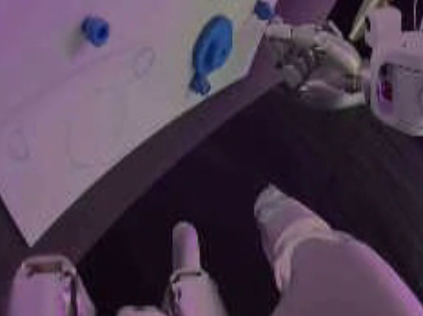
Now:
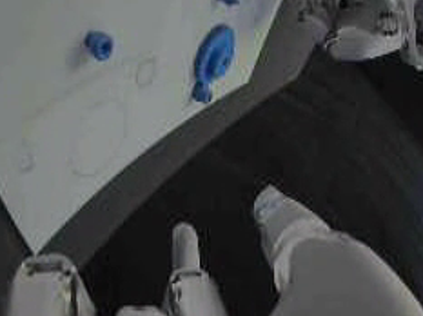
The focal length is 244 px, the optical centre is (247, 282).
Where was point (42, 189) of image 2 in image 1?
[37, 179]
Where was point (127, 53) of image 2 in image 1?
[125, 40]
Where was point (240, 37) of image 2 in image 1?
[238, 29]
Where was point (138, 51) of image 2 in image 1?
[137, 39]
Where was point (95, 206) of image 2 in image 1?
[92, 198]
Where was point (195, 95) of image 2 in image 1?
[193, 86]
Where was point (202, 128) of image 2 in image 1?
[201, 120]
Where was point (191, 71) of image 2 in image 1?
[189, 61]
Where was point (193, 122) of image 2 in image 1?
[192, 114]
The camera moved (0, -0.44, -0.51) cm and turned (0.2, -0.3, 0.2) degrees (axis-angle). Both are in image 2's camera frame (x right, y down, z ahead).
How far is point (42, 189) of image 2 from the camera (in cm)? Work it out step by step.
Match in image 1: (37, 179)
Lens distortion: too large to triangulate
Depth ≈ 14.8 cm
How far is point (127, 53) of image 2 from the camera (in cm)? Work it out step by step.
Match in image 1: (125, 40)
Lens distortion: too large to triangulate
Depth ≈ 14.4 cm
